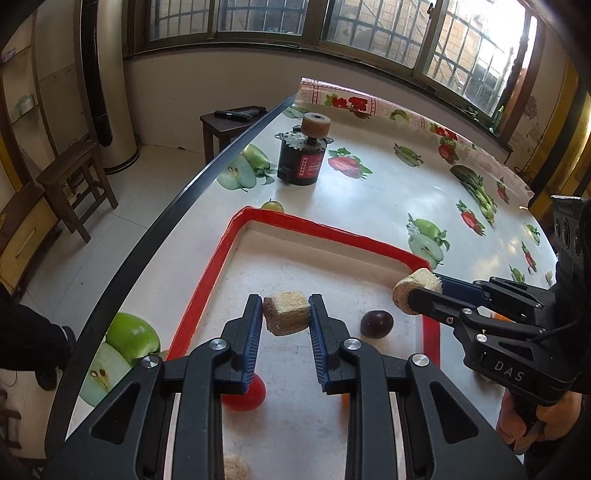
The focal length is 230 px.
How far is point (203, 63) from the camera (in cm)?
103.2
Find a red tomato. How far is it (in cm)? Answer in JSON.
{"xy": [247, 402], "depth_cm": 11.8}
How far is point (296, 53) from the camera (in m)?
0.91
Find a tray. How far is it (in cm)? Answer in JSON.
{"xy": [267, 252], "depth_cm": 21.8}
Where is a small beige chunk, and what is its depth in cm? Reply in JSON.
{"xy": [286, 310], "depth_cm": 10.8}
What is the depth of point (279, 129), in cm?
35.5
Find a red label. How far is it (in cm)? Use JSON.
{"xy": [310, 164], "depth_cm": 26.9}
